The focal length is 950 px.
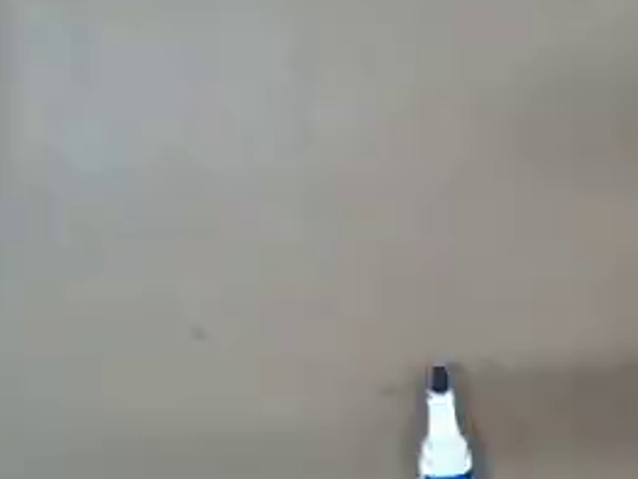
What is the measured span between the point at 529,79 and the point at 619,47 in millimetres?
26

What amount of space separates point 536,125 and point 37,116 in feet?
0.46

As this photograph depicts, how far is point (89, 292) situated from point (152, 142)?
4.8 centimetres

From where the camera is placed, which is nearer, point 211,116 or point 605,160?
point 605,160

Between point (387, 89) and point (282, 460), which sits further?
point (282, 460)

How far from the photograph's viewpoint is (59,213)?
0.29 meters

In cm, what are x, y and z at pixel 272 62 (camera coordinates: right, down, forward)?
(-1.2, -4.9, 27.2)

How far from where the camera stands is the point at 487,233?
0.871 feet

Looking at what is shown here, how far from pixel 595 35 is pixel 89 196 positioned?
15.0 cm

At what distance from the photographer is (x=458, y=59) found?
261 millimetres

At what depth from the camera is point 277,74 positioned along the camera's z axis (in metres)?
0.27

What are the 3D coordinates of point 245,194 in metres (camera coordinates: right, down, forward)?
(-0.020, -0.013, 0.279)

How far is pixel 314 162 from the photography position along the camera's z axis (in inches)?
10.76

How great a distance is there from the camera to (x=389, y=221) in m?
0.27

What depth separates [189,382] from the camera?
11.42 inches

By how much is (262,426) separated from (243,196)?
2.69 inches

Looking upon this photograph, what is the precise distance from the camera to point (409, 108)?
266 millimetres

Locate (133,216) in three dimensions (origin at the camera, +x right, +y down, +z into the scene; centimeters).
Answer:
(-5.2, -0.6, 28.7)

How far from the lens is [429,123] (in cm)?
26.5

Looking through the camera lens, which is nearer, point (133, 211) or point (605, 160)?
point (605, 160)

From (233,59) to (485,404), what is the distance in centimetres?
12.1
